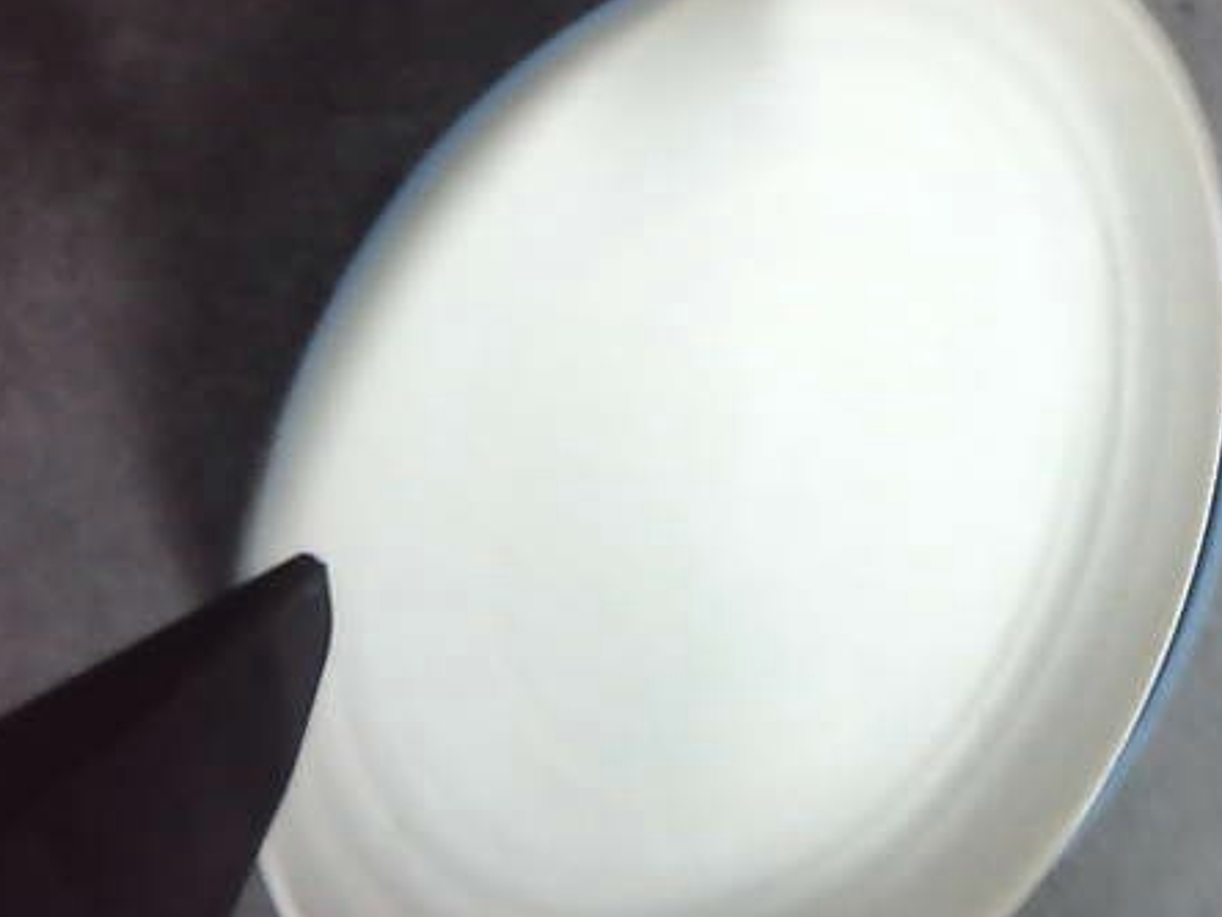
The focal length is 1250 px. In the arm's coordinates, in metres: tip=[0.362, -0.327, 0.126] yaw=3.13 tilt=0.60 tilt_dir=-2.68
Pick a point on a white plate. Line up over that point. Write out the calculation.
White plate: at (749, 444)
Where the gripper would land: (512, 421)
Gap right in the image ≈ 0.046 m
Gap up in the image ≈ -0.010 m
Image right, in the arm's axes = (cos(yaw), sin(yaw)) = (cos(3.13), sin(3.13)) = (-1.000, 0.012)
Image up, in the arm's axes = (-sin(yaw), cos(yaw)) = (-0.012, -1.000)
Move = gap right * image right + gap up * image up = 0.046 * (-1.000, 0.012) + (-0.010) * (-0.012, -1.000) = (-0.046, 0.011) m
New position = tip + move = (0.362, -0.327) + (-0.046, 0.011) = (0.316, -0.316) m
Length of the move = sqrt((-0.046)^2 + 0.011^2) = 0.047 m
Lined up before moving (within 0.02 m)? 0.047 >= 0.02, so no
